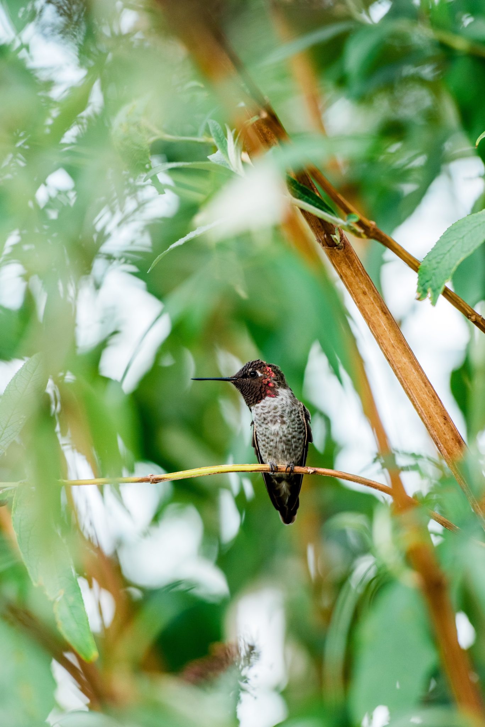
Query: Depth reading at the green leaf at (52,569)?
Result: Around 16.3 inches.
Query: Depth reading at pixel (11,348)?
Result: Around 22.3 inches.
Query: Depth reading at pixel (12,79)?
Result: Around 23.3 inches.
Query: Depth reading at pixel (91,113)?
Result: Around 22.7 inches.
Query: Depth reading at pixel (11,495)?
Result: Around 16.3 inches.
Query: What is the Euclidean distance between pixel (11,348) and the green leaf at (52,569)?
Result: Around 7.5 inches.
